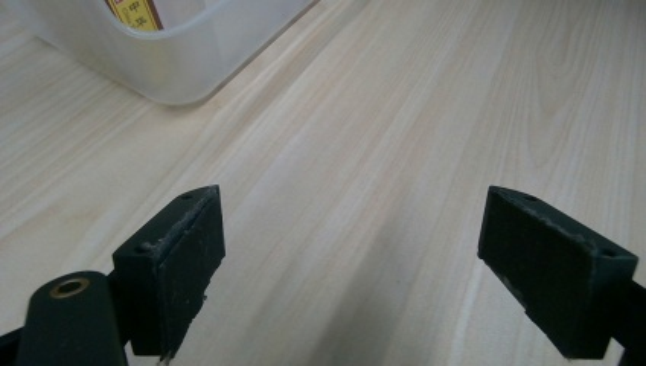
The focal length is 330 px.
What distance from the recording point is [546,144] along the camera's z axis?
0.596 ft

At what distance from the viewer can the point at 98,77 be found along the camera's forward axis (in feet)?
0.600

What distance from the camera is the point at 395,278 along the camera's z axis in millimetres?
137

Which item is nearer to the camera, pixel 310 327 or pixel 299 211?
pixel 310 327

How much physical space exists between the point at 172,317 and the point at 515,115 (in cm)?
20.2

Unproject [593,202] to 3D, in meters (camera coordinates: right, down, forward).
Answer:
(0.136, 0.010, 0.164)

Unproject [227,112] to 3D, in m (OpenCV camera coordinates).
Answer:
(-0.050, -0.038, 0.177)

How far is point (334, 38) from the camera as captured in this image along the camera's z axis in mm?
215

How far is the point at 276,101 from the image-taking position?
183 millimetres

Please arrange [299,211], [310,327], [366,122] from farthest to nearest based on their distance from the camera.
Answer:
1. [366,122]
2. [299,211]
3. [310,327]

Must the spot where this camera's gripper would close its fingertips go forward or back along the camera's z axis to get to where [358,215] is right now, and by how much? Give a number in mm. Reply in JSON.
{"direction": "forward", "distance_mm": 38}

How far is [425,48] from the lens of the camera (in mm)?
217

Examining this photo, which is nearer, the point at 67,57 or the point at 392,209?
the point at 392,209

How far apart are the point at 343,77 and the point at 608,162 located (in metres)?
0.154

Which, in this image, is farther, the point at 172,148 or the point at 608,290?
the point at 172,148

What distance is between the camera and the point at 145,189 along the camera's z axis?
0.492ft

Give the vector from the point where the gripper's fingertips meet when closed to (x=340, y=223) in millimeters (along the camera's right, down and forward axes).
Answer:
(-2, 12, 36)

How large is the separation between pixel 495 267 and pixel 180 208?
3.29 inches

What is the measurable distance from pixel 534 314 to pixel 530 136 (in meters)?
0.137

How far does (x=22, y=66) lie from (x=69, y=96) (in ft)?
0.127

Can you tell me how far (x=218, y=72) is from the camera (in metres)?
0.169

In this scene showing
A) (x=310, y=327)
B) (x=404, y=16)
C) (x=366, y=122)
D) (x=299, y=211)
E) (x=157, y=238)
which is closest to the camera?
(x=157, y=238)

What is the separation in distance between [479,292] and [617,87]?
0.180 meters

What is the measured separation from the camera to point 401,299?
133mm

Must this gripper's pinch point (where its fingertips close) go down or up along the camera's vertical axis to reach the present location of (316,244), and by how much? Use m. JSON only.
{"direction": "down", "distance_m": 0.020}

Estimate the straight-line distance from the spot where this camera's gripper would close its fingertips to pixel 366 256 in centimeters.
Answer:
3.9

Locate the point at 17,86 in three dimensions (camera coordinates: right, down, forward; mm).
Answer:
(-163, -51, 175)
